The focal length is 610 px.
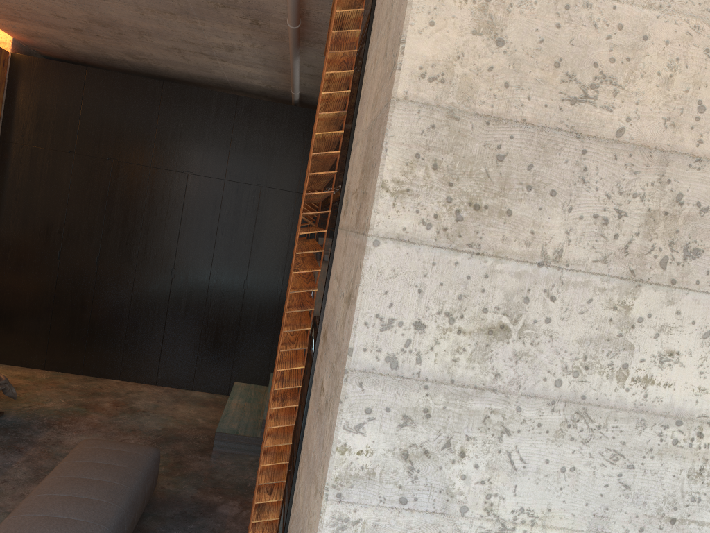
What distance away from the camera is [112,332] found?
20.3ft

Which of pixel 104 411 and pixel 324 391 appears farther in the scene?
pixel 104 411

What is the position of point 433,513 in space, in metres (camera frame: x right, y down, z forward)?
(0.12, 0.38, 0.94)

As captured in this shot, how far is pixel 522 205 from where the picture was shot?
0.91 m

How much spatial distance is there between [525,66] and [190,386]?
5.92 meters

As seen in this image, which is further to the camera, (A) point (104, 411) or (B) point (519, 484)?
(A) point (104, 411)

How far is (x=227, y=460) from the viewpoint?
15.4 ft

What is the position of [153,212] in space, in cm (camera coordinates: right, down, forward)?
(-200, -53, 612)

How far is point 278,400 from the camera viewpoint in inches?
64.7

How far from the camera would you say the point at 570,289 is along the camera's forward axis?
0.93 m

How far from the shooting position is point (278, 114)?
6.16 meters

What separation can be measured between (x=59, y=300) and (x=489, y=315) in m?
6.06

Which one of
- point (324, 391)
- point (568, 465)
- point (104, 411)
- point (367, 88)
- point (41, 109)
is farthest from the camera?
point (41, 109)

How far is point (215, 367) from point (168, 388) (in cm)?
50

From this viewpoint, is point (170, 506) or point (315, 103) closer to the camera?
point (170, 506)

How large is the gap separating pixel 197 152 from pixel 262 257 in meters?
1.22

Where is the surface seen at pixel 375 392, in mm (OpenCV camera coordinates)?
(30, 187, 915)

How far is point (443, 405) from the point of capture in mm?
925

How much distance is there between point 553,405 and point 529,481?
0.40ft

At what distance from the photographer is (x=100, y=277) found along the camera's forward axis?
241 inches

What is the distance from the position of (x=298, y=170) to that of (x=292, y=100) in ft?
2.40

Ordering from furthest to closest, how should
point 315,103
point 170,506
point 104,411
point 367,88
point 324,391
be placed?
1. point 315,103
2. point 104,411
3. point 170,506
4. point 367,88
5. point 324,391

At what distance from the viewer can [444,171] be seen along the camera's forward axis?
2.95 ft
